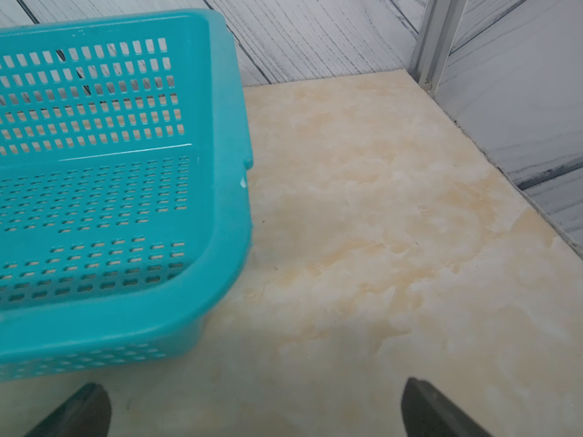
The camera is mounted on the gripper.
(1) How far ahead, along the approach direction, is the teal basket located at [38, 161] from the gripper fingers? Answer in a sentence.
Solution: In the gripper's forward direction, the gap from the tips to the teal basket located at [38, 161] measures 21.7 centimeters.
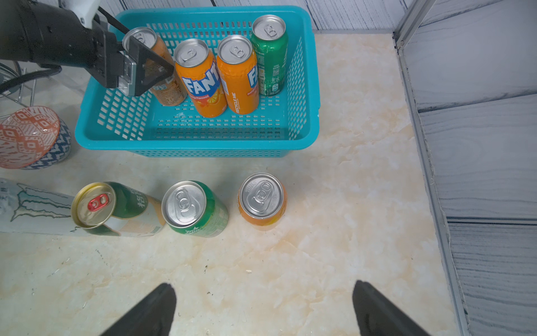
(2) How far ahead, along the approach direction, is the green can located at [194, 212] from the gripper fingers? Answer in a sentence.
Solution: In the gripper's forward direction, the gap from the tips to the green can located at [194, 212] measures 11.9 centimeters.
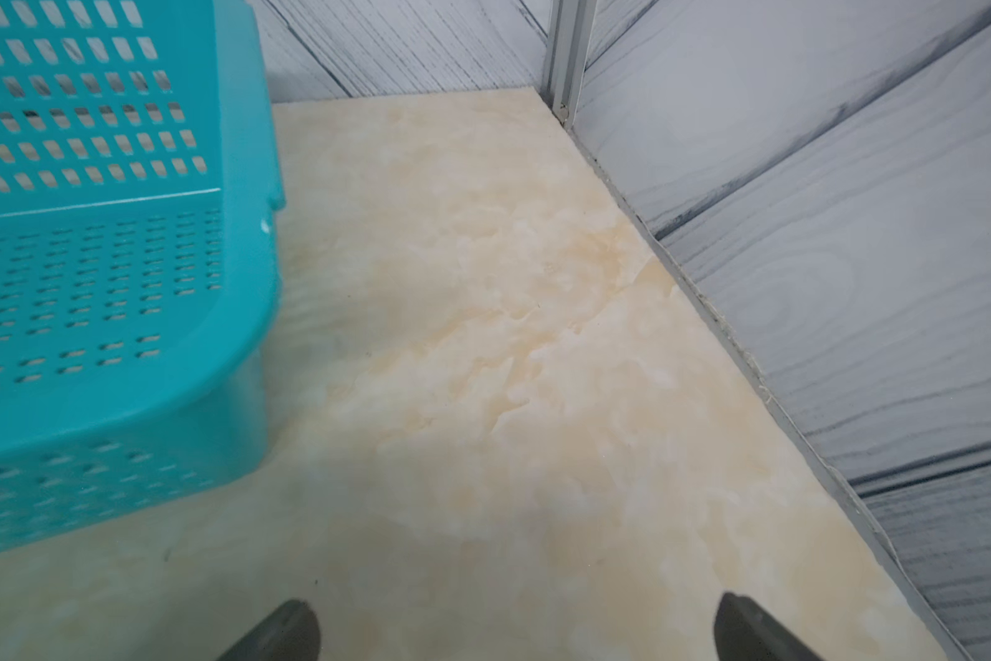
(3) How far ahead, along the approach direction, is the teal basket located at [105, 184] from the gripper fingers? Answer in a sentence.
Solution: In the gripper's forward direction, the gap from the tips to the teal basket located at [105, 184] measures 19.4 centimeters.
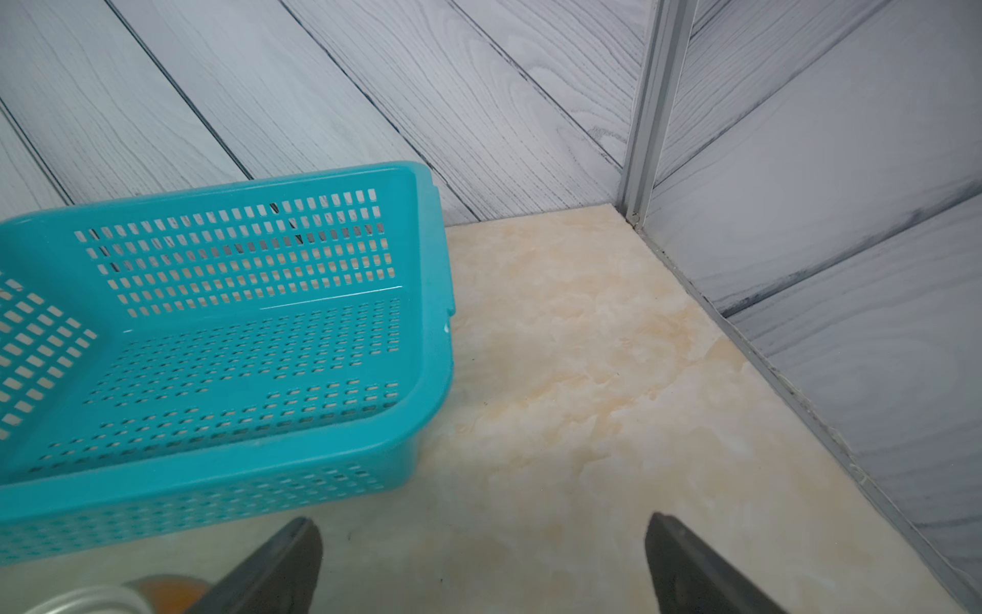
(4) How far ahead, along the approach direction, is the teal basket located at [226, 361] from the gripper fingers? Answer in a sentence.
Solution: In the gripper's forward direction, the gap from the tips to the teal basket located at [226, 361] measures 18.2 centimeters.
